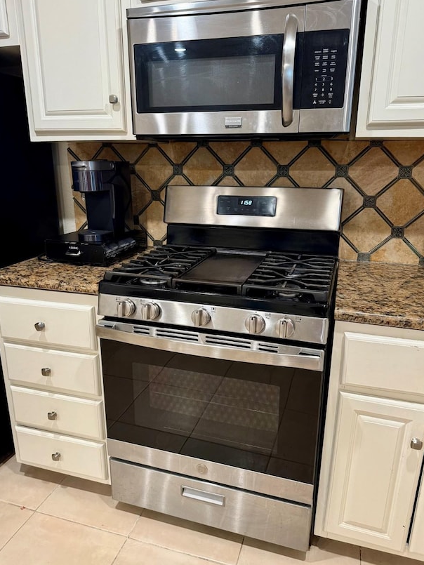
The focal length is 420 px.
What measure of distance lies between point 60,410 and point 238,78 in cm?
138

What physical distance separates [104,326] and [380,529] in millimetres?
1102

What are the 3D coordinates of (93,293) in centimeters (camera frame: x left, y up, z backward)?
(40, -4, -142)

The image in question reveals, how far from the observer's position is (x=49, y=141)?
5.59 ft

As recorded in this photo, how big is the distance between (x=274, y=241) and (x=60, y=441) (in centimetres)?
118

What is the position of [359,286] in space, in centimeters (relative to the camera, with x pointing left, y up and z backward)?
(-49, -1, -139)

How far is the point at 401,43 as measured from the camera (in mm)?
1258

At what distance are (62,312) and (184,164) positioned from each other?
0.83 metres

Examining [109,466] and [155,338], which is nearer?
[155,338]

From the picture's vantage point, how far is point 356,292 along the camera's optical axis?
52.2 inches

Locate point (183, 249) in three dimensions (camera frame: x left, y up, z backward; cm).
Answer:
(12, 14, -177)

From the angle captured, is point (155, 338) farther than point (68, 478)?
No

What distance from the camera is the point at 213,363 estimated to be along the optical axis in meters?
1.29

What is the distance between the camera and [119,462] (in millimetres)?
1553

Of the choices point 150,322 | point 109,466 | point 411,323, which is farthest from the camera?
point 109,466

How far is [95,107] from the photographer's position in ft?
5.13

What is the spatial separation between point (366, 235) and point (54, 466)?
1.58 m

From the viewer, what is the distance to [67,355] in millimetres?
1550

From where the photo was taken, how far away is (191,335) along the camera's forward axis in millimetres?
1293

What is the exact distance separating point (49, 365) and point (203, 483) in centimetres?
71

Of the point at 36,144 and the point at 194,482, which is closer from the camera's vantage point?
the point at 194,482

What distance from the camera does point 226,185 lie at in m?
1.80

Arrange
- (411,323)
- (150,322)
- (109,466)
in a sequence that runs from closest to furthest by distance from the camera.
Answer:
(411,323)
(150,322)
(109,466)
